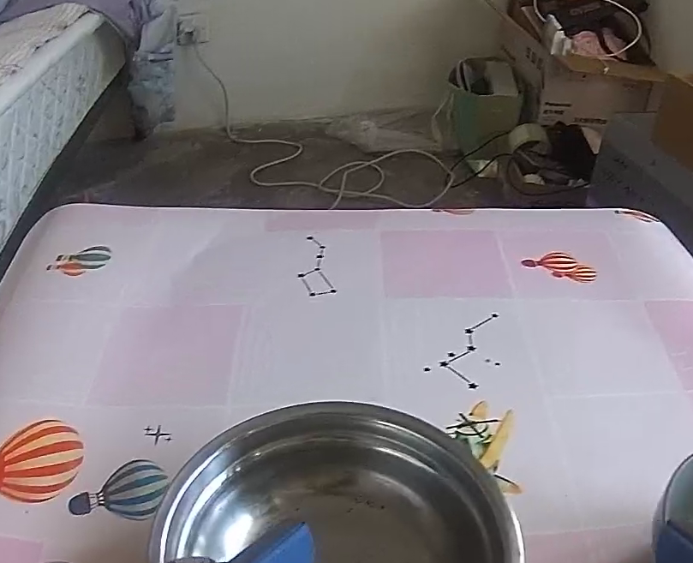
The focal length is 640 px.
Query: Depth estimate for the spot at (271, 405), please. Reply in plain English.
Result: From the viewpoint of this photo, the spot at (271, 405) is 0.39 m away.
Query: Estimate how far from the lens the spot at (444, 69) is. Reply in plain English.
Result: The spot at (444, 69) has a depth from the camera of 1.77 m.
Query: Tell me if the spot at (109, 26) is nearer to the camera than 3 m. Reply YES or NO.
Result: YES
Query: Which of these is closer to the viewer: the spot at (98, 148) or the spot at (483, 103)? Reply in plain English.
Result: Between the spot at (98, 148) and the spot at (483, 103), the one that comes first in depth is the spot at (483, 103).
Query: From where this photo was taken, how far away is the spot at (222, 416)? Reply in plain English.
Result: The spot at (222, 416) lies at roughly 0.39 m from the camera.
